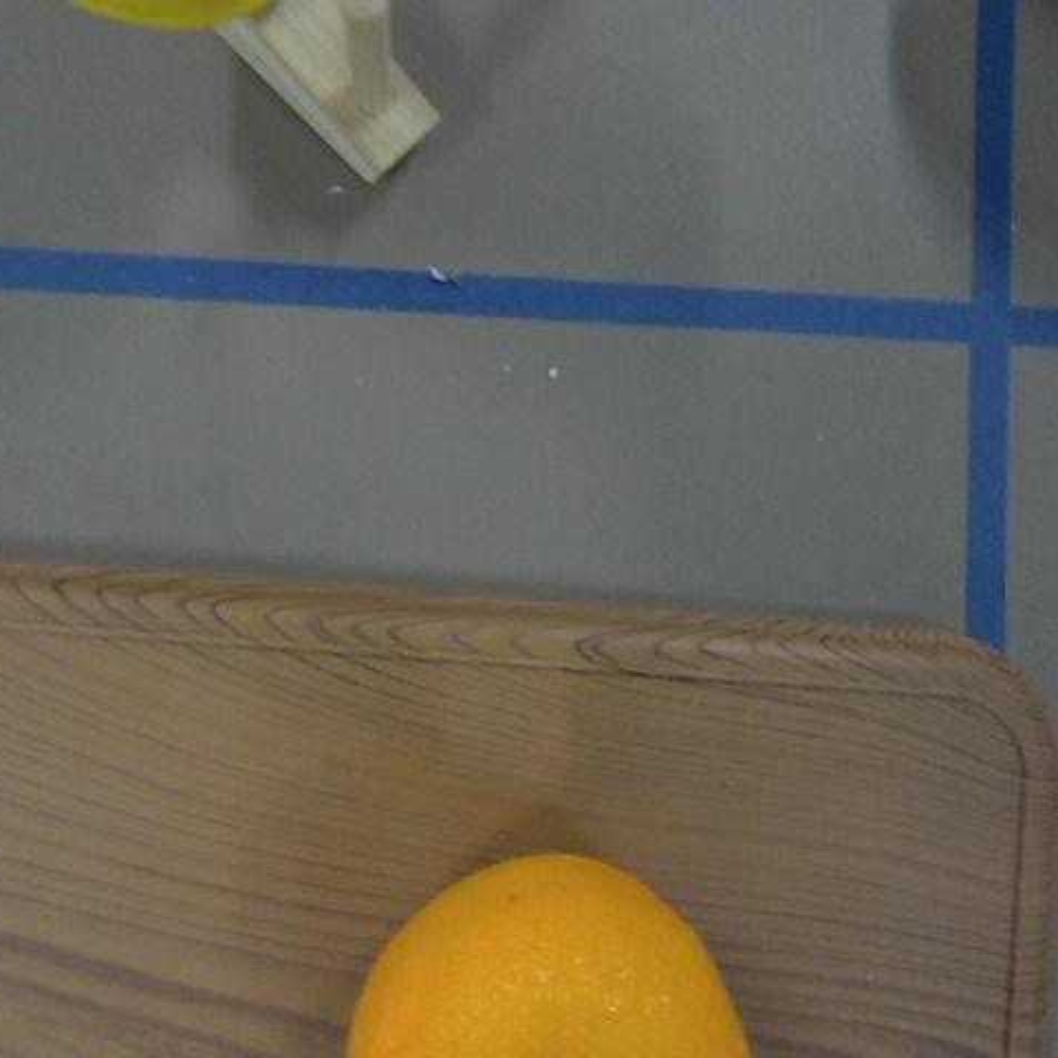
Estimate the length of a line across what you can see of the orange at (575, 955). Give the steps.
Physical size ≈ 6.4 cm
Endpoints: (382, 955), (708, 955)
Size in the image = 708 - 382 = 326 px
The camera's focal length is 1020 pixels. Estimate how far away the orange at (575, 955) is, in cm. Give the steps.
Distance = focal length × physical size / size in the image = 1020 × 6.4 / 326 = 20.0 cm
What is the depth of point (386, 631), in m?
0.23
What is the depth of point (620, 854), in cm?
22.7
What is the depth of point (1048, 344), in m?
0.25
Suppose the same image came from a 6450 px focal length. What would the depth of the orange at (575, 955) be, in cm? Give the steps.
Distance = focal length × physical size / size in the image = 6450 × 6.4 / 326 = 126.6 cm
